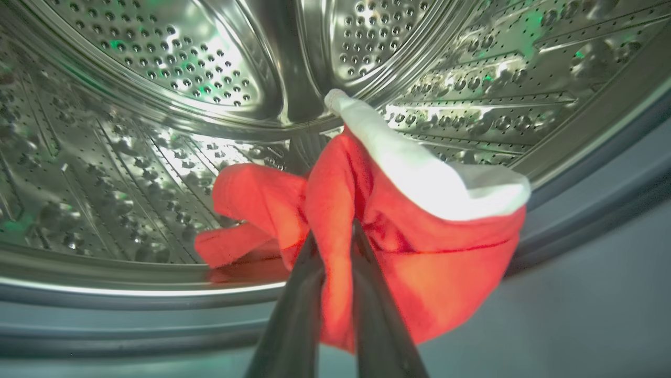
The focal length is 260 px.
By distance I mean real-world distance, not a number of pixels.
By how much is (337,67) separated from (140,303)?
33.9cm

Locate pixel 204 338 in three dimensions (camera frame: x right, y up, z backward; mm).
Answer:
(-69, -70, -131)

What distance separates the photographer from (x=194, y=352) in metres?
0.126

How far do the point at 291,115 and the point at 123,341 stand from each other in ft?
1.045

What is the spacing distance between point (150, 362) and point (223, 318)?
0.037 meters

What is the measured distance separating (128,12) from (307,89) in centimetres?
21.9

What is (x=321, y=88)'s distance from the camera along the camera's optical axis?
36.1cm

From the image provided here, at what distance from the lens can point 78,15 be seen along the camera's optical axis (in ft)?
0.828

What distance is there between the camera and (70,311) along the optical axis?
0.402 feet

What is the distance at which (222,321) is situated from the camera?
137 millimetres

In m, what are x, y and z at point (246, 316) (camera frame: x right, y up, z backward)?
(-0.050, -0.062, -0.140)

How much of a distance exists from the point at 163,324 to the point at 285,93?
31.9 centimetres

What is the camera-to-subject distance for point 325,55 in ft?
1.092

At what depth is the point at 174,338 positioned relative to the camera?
12.8 cm

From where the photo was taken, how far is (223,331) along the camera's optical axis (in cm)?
13.4

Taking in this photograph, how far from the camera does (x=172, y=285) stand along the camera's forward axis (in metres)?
0.144

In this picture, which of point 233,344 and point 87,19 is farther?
point 87,19

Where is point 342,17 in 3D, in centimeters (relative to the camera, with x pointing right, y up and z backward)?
(0.7, 22.6, -30.0)

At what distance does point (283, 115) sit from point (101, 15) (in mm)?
228

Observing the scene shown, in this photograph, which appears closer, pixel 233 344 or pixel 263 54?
pixel 233 344
